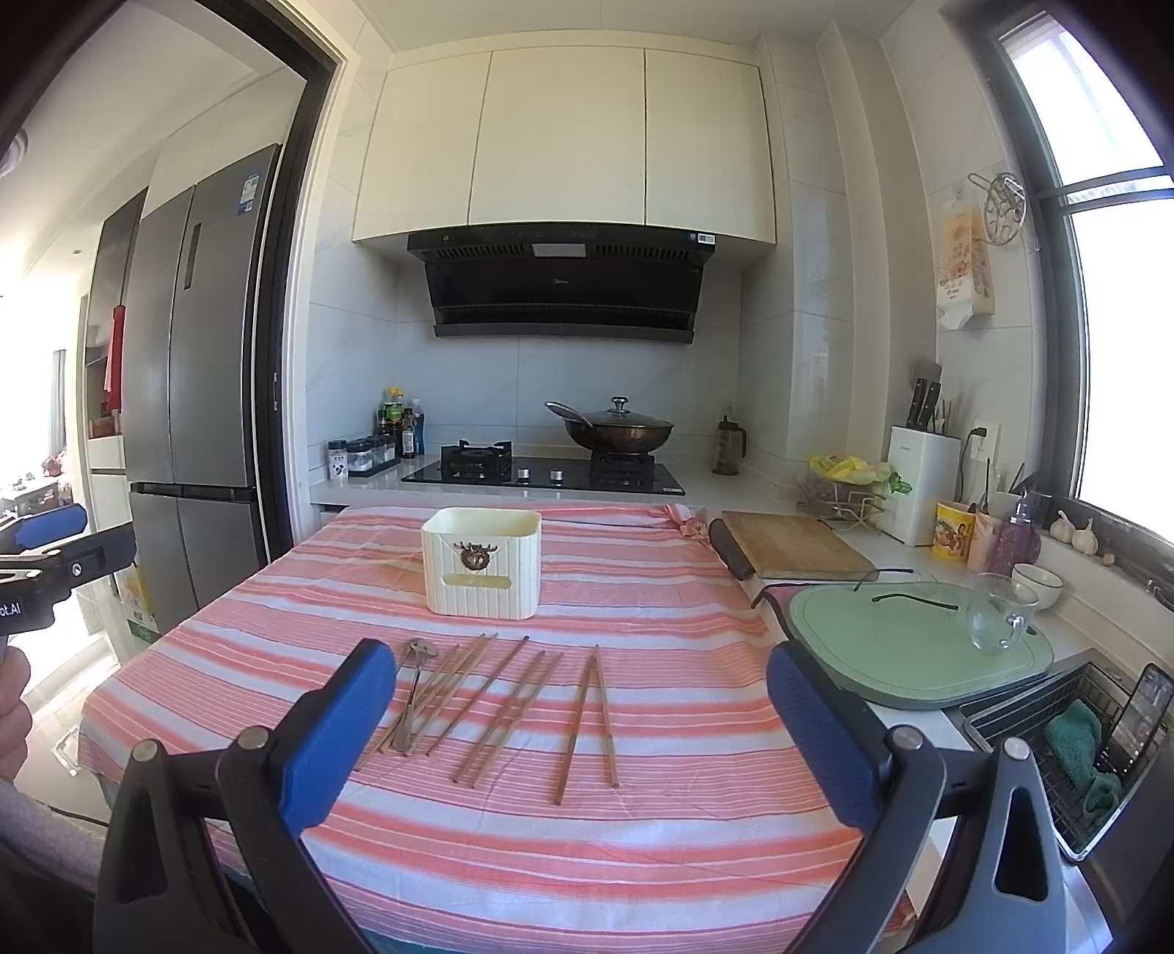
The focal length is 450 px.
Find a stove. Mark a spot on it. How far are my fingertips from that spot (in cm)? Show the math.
Where the fingertips would meet: at (582, 631), depth ≈ 12.9 cm
Stove: at (462, 461), depth ≈ 128.0 cm
Ahead = object depth - fingertip depth = 128.0 - 12.9 = 115.1 cm
Right of the fingertips ≈ -34.0 cm
Down from the fingertips ≈ -16.8 cm
Distance = √(ahead² + right² + down²) = √(115.1² + (-34.0)² + (-16.8)²) = 121.2 cm
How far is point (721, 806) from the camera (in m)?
0.302
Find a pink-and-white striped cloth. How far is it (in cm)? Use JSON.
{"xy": [719, 842], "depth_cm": 26.3}
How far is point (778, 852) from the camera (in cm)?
24.5
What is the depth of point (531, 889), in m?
0.224
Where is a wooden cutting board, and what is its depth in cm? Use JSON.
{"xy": [784, 548], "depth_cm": 70.3}
